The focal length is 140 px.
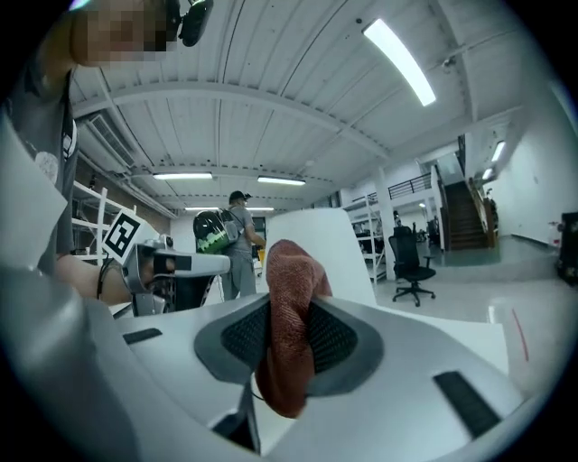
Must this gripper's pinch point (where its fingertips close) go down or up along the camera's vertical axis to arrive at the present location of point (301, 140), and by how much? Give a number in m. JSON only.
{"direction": "up", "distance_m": 1.693}

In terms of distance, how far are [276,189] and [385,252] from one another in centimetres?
364.9

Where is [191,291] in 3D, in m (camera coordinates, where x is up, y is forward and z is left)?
(-0.094, 0.162, 0.142)

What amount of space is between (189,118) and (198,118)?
5.62 inches

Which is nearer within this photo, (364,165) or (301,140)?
(301,140)

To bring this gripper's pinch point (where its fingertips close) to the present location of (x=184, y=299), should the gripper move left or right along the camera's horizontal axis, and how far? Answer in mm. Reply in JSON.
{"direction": "left", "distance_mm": 146}

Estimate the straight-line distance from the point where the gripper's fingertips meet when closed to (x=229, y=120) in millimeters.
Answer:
2458

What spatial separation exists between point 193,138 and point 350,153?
10.408 feet

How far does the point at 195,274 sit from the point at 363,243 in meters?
3.899

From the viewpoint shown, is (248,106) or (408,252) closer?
(248,106)

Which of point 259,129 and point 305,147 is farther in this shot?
point 305,147

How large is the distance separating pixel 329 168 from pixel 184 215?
555.6 centimetres

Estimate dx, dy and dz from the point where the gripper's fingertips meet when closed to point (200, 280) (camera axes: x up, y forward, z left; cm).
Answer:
(-2.4, 6.4, 12.2)

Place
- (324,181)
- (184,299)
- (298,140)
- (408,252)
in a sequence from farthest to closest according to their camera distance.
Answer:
(324,181)
(298,140)
(408,252)
(184,299)

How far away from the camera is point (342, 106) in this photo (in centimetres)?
150.7

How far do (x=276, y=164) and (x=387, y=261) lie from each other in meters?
3.408

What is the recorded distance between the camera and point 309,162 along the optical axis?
8.576 feet

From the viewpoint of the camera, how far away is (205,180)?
329.8 centimetres

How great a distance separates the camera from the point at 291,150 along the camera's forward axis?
2.591 meters

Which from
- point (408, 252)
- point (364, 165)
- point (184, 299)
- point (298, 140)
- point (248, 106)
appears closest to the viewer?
point (184, 299)

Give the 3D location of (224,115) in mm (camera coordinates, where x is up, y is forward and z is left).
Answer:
(1639, 1532, 953)

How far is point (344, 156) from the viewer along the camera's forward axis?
2831mm

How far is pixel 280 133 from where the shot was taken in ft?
6.835

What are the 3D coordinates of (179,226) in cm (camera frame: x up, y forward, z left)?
(2.7, 460.6, 445.2)

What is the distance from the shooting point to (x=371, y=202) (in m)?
2.891

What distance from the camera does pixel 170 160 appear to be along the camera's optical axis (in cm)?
217.8

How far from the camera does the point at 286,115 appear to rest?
1.698 metres
